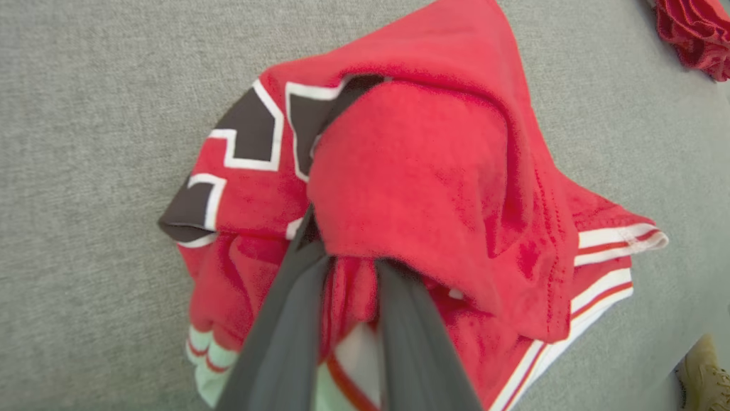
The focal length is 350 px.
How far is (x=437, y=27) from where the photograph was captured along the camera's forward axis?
13.3 centimetres

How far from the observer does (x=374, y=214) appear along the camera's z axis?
3.02 inches

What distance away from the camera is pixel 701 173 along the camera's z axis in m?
0.314

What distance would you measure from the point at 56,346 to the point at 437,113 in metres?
0.132

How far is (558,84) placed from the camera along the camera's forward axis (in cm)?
23.5

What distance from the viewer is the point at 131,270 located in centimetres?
11.1

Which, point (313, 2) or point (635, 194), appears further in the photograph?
point (635, 194)

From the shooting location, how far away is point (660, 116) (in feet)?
0.969

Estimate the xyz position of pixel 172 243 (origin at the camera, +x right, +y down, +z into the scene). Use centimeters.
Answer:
(-6.8, 1.4, 11.8)

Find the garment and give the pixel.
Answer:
[424,171]

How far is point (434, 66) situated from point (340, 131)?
0.029 meters

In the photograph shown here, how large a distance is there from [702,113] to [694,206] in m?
0.119

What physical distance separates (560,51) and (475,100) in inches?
8.08

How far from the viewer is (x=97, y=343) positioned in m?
0.105

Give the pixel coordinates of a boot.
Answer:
[729, 404]

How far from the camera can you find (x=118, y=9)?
0.401ft

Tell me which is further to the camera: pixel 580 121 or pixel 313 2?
pixel 580 121

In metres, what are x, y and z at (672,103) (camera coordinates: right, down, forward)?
(0.273, -0.091, 0.313)

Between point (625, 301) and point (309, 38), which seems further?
point (625, 301)
